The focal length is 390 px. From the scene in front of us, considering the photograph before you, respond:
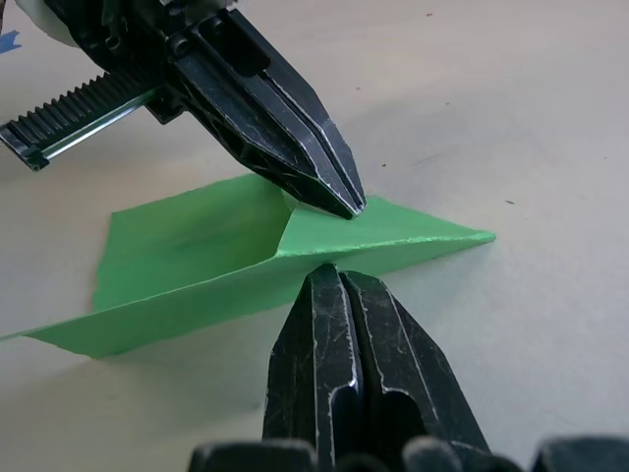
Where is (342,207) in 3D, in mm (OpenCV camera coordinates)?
(8, -7, 114)

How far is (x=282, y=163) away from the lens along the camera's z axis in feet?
0.363

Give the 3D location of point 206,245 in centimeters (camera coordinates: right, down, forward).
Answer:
(-4.2, 0.5, 14.9)

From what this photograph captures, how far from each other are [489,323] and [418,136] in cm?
8.9

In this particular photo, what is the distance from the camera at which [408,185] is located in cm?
14.8

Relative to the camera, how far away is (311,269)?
102mm

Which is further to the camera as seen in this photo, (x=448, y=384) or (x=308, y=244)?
(x=308, y=244)

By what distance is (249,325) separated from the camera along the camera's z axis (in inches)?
4.89

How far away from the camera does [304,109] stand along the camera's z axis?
0.108m

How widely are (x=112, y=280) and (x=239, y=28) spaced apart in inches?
3.95

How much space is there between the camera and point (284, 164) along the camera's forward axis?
11.0 centimetres

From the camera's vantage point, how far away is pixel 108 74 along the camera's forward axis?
117 mm

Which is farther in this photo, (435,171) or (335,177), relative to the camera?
(435,171)

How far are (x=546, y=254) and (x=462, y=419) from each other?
8.5cm

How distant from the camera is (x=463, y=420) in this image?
0.185 ft

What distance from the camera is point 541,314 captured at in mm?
109

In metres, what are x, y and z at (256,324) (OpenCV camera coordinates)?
(-0.019, 0.030, 0.124)

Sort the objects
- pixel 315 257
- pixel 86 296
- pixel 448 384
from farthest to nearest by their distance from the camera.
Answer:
pixel 86 296
pixel 315 257
pixel 448 384

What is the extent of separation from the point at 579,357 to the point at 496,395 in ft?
0.082

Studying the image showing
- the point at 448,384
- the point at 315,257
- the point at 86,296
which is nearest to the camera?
the point at 448,384

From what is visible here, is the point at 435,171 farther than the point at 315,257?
Yes

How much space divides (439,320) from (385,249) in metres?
0.027

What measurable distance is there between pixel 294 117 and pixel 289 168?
14mm
